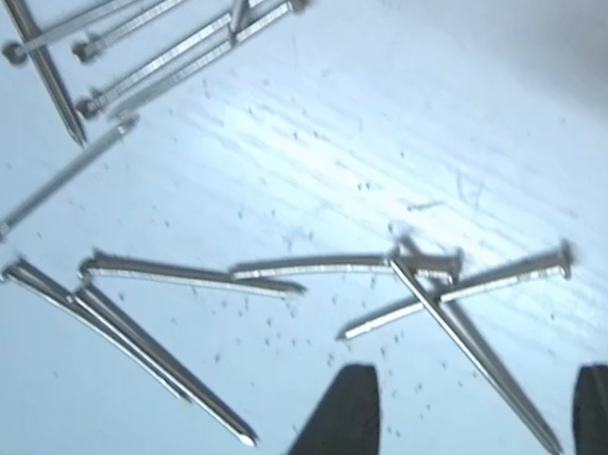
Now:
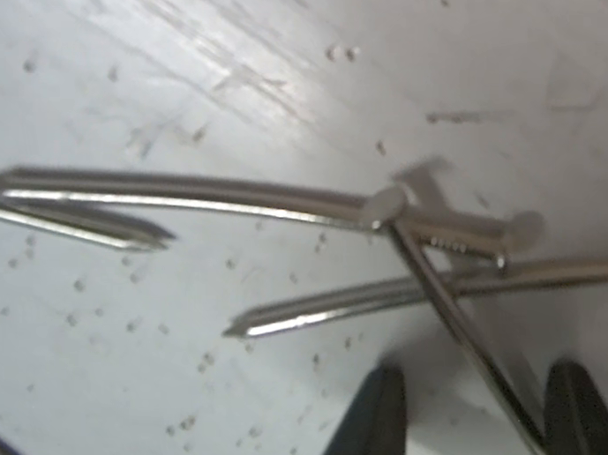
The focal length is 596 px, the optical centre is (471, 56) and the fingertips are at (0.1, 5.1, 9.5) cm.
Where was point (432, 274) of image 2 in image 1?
[422, 291]
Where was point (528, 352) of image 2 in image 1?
[482, 331]
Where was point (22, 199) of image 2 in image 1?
[242, 278]
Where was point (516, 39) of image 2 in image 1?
[436, 165]
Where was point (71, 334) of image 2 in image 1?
[267, 350]
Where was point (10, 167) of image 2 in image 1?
[235, 263]
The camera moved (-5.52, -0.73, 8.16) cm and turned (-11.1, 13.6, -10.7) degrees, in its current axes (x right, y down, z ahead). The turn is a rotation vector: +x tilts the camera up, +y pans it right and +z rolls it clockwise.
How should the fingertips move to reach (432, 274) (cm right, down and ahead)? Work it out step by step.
Match in image 1: (422, 291)
Lens distortion: small
Without the rotation = (422, 291) rotated by (11.1, -13.6, 10.7) degrees = (248, 149)
Parallax in x = 248 - 432 = -184 px
Pixels from centre = 248 - 471 = -223 px
Depth = (focal length * move right - pixels from centre * move ahead) / parallax = (596 * (-5.52) - (-223) * 8.16) / (-184) = (-3289.92 - (-1819.68)) / (-184) = -1470.24 / (-184) = 8.0 cm
Right of the camera ≈ -0.5 cm
Down from the camera ≈ 2.7 cm
Offset = (right, down, depth) - fingertips = (-0.5, 2.7, 8.0) - (0.1, 5.1, 9.5) = (-0.6, -2.4, -1.5) cm
Between the fingers? no
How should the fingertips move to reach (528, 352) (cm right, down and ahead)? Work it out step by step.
Match in image 1: (482, 331)
Lens distortion: small
Without the rotation = (482, 331) rotated by (11.1, -13.6, 10.7) degrees = (303, 192)
Parallax in x = 303 - 528 = -225 px
Pixels from centre = 303 - 471 = -168 px
Depth = (focal length * move right - pixels from centre * move ahead) / parallax = (596 * (-5.52) - (-168) * 8.16) / (-225) = (-3289.92 - (-1370.88)) / (-225) = -1919.04 / (-225) = 8.5 cm
Right of the camera ≈ 0.8 cm
Down from the camera ≈ 4.0 cm
Offset = (right, down, depth) - fingertips = (0.8, 4.0, 8.5) - (0.1, 5.1, 9.5) = (0.7, -1.1, -1.0) cm
Between the fingers? maybe
